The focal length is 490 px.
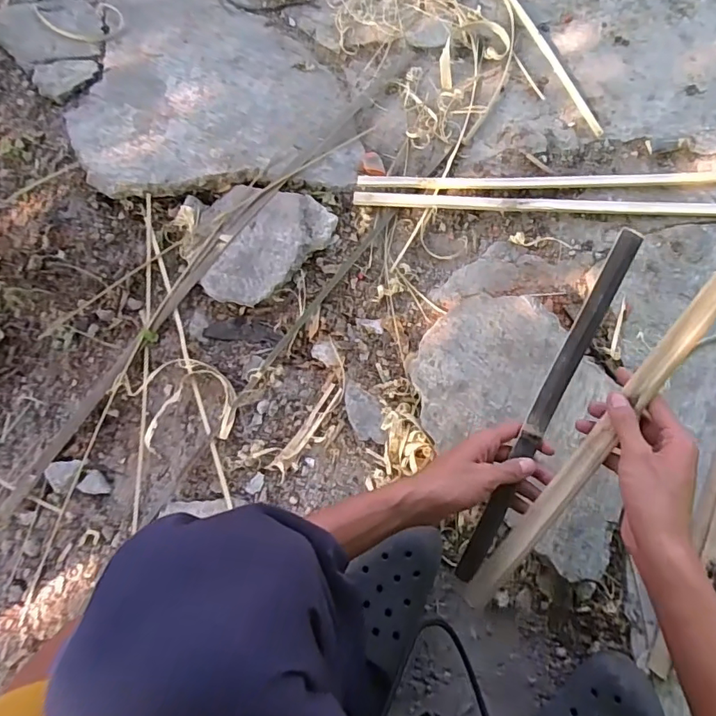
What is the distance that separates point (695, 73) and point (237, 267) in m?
0.875

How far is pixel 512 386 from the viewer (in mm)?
649

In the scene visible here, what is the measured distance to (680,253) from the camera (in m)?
0.693

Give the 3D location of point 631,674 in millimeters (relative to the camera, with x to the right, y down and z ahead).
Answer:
(307, 346, 557)

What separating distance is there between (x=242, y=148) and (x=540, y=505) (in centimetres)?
71.6

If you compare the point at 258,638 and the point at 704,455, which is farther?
the point at 704,455

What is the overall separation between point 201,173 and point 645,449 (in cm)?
75.5

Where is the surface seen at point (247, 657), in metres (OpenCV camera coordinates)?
(-0.044, 0.123, 0.232)

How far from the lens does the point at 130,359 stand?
79.5cm

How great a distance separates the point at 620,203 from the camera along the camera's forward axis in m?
0.734

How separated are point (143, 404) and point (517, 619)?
0.602 meters

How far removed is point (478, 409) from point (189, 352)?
43.7cm

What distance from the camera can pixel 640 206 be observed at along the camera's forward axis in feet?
2.394

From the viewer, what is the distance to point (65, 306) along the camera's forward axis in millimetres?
854

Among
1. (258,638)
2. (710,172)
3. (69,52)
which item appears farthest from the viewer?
(69,52)

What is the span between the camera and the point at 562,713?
57.6 centimetres

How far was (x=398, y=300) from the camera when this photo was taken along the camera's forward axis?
2.493 feet

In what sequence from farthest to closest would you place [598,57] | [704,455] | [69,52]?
[69,52], [598,57], [704,455]

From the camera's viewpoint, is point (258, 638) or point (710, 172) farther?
point (710, 172)

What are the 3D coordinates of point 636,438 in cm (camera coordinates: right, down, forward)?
(24.9, 7.0, 42.1)

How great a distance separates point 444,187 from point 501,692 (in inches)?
28.05

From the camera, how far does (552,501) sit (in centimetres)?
50.0
